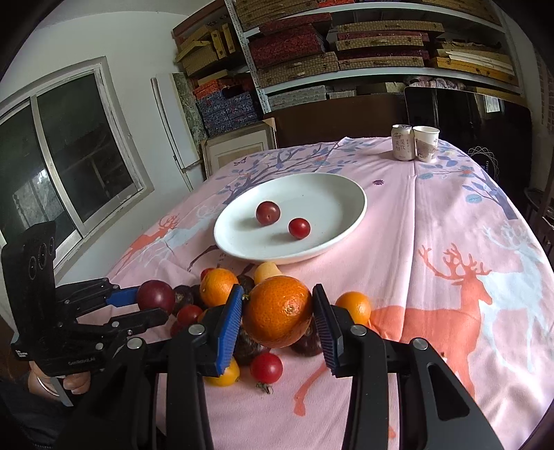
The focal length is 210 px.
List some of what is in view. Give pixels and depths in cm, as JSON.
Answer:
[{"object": "orange", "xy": [277, 311], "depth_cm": 10.6}]

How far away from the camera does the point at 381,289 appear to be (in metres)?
0.21

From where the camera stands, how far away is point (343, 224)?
31.2cm

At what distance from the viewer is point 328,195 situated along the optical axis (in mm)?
394

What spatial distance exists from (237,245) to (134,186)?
1.39 metres

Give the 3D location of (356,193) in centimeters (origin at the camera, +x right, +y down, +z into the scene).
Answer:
(12.9, -7.1, 33.7)

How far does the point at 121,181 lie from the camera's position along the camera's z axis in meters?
1.17

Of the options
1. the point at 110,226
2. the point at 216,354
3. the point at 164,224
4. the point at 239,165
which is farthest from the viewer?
the point at 110,226

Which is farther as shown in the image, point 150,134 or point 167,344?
point 150,134

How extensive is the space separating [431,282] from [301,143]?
131.5 cm

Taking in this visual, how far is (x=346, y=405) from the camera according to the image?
0.403ft

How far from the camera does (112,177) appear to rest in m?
1.10

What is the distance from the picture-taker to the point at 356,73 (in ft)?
3.06

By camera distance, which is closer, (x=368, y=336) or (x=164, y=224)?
(x=368, y=336)

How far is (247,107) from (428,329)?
1672 millimetres

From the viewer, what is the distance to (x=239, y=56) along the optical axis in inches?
47.49

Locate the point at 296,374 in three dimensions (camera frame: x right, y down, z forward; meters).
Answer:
(0.016, 0.124, 0.161)

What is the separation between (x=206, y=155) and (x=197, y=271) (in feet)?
4.96
